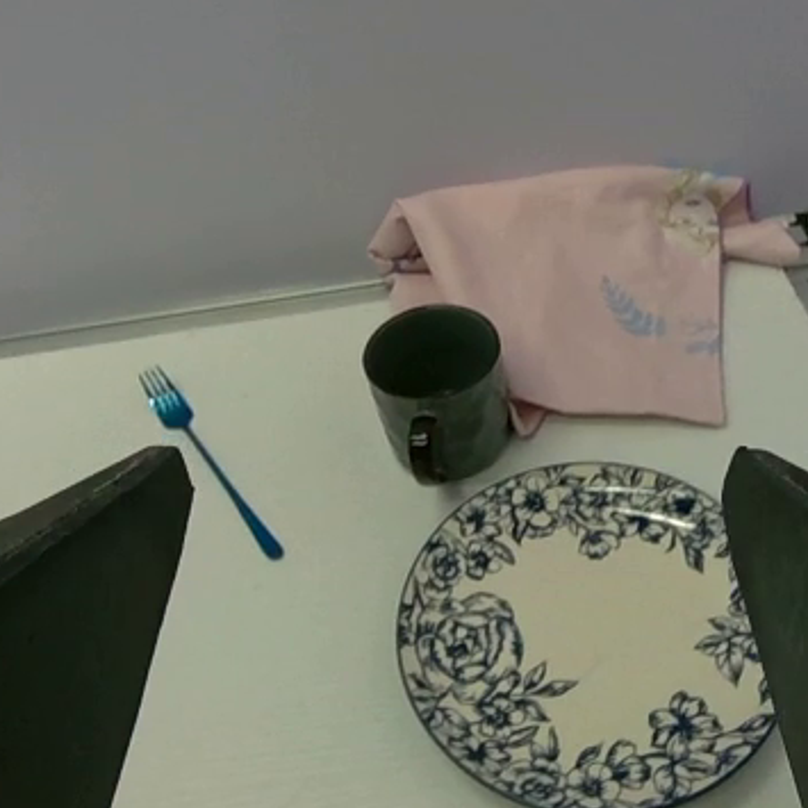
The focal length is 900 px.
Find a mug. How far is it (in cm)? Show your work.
Position in the image: (435, 360)
Endpoints: (416, 307), (472, 474)
Size in the image = √((472 − 416)² + (474 − 307)²) = 176 px
Physical size ≈ 11.7 cm
Distance = focal length × physical size ÷ size in the image = 900 × 11.7 ÷ 176 = 59.8 cm
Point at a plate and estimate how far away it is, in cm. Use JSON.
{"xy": [576, 645], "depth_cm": 50.2}
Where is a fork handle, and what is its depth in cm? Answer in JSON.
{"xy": [262, 536], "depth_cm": 59.1}
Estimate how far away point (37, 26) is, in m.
0.624
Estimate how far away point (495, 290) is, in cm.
69.2
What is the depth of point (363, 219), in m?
0.755
